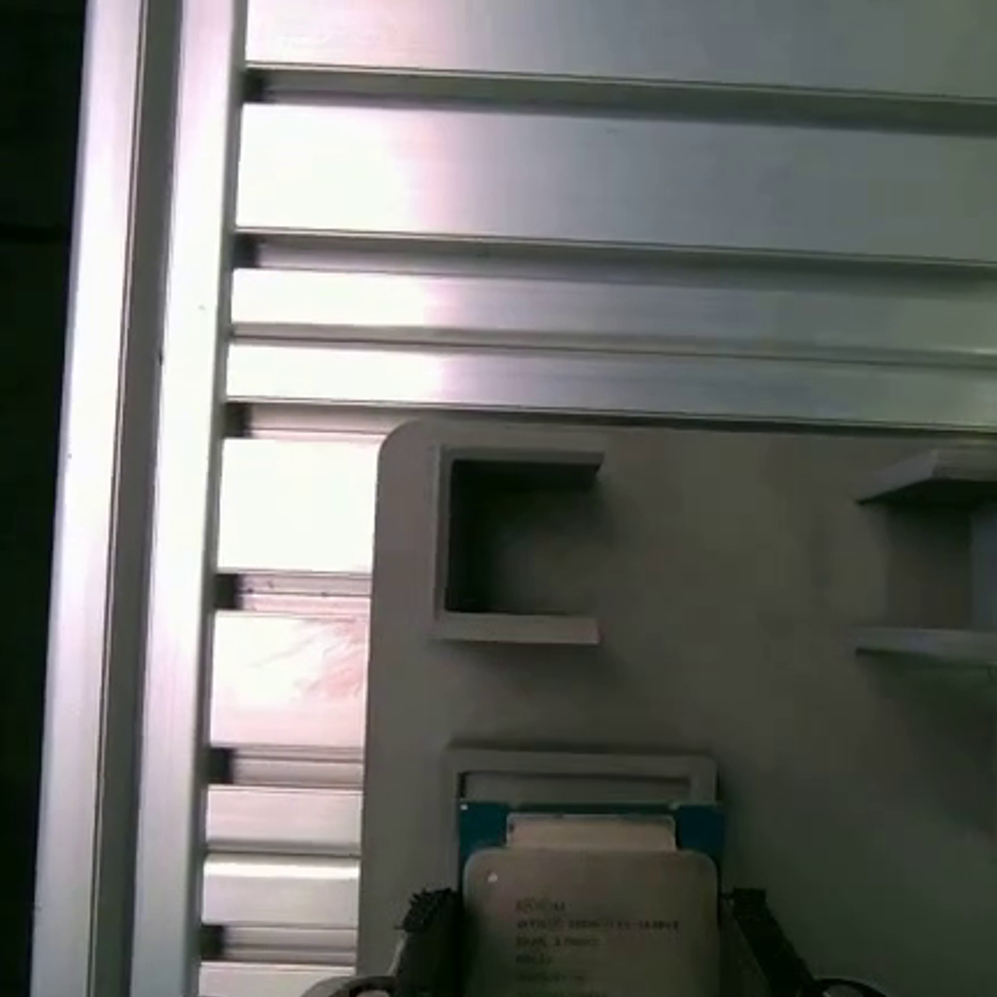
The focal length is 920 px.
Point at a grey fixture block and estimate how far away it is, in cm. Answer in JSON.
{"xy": [988, 533], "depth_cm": 19.8}
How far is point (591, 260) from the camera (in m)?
0.22
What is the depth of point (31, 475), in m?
1.03
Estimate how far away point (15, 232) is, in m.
1.01
